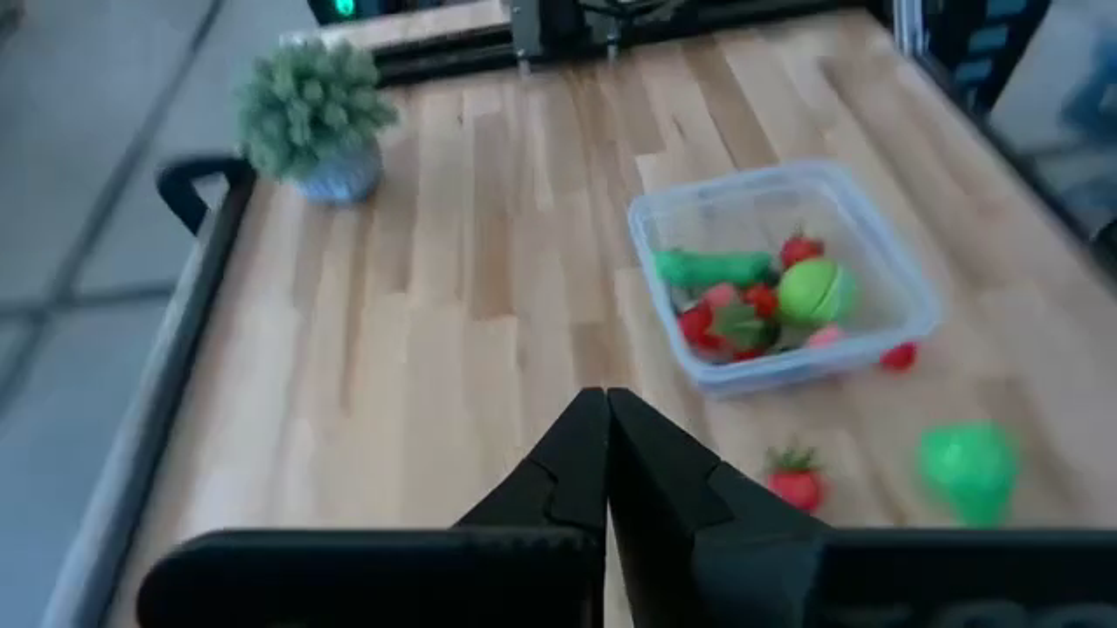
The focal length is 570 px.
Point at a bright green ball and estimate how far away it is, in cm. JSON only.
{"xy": [815, 290], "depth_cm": 39.8}
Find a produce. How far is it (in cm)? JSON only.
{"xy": [692, 271], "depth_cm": 43.4}
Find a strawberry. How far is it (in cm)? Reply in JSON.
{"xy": [793, 470], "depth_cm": 35.4}
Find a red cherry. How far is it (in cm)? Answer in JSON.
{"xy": [897, 363], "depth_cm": 39.1}
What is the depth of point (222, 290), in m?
0.527
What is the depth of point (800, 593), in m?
0.040
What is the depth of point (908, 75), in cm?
59.5
